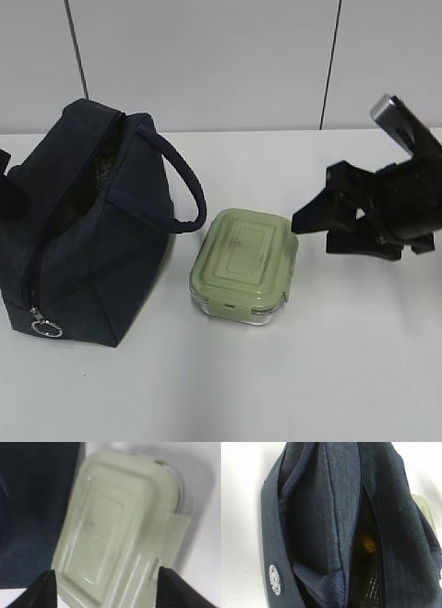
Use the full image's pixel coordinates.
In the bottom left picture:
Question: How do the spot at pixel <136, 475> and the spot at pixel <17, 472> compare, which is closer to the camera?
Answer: the spot at pixel <136, 475>

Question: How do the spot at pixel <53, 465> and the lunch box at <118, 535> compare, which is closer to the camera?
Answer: the lunch box at <118, 535>

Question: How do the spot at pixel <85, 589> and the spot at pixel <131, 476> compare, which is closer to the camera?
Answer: the spot at pixel <131, 476>

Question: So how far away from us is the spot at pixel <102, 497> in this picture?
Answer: 19.0 cm

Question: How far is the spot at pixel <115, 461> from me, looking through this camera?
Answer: 18.5 cm

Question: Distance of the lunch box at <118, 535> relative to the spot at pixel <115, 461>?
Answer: 5.4 cm

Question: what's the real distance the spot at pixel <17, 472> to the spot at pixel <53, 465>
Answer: 4.3 cm

